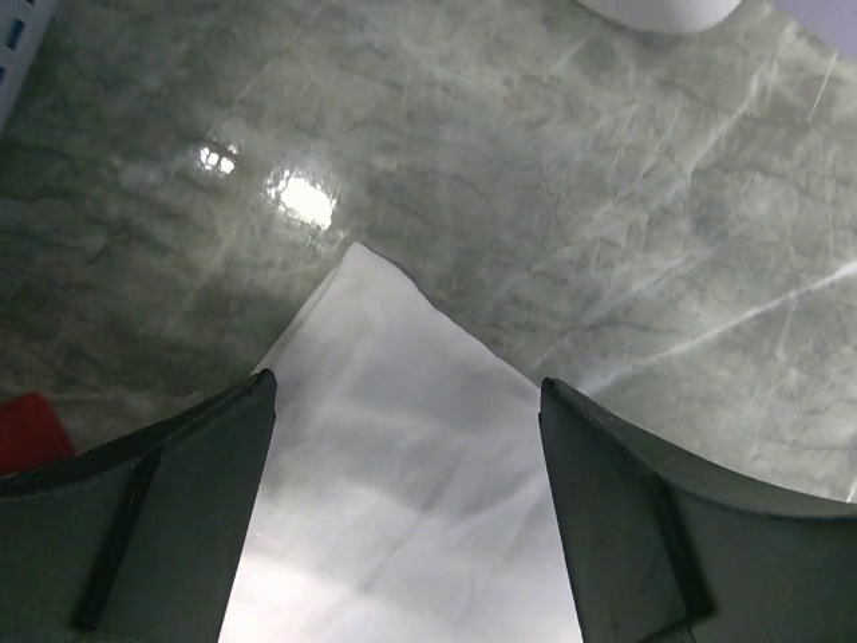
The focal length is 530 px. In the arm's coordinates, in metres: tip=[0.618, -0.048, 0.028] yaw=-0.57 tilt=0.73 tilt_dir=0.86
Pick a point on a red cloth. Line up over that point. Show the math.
Red cloth: pixel (34, 441)
Going straight down, the gripper lands at: (403, 379)
Gap right in the picture ≈ -0.107 m
Gap up in the picture ≈ -0.017 m
Picture right, in the arm's axes = (cos(yaw), sin(yaw)) = (cos(-0.57), sin(-0.57)) = (0.842, -0.540)
Picture up, in the arm's axes = (-sin(yaw), cos(yaw)) = (0.540, 0.842)
Move = gap right × picture right + gap up × picture up = -0.107 × (0.842, -0.540) + (-0.017) × (0.540, 0.842) = (-0.099, 0.043) m
Goal = tip + move = (0.618, -0.048) + (-0.099, 0.043) = (0.519, -0.005) m
Distance to move = √((-0.099)² + 0.043²) = 0.108 m
Lined up before the move (within 0.02 m)? 0.108 ≥ 0.02, so no
